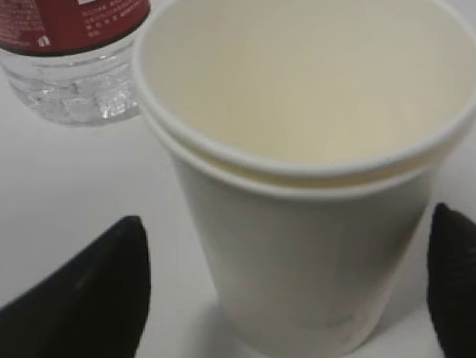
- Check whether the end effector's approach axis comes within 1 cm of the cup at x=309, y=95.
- No
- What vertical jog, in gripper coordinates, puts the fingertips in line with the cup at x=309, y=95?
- Up 2.3 cm
